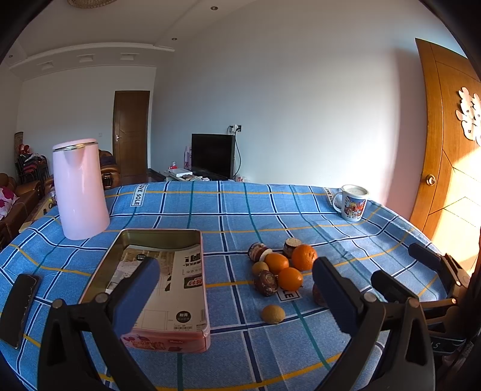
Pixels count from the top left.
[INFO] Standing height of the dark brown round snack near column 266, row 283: 2.5 centimeters
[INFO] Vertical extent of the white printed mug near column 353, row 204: 9.3 centimeters
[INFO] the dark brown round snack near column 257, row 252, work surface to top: 2.9 centimeters
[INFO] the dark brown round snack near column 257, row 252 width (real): 3.5 centimeters
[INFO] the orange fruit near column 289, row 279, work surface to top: 2.9 centimeters
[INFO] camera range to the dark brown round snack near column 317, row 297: 21.1 centimeters
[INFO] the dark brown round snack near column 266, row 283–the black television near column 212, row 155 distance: 183.2 centimeters
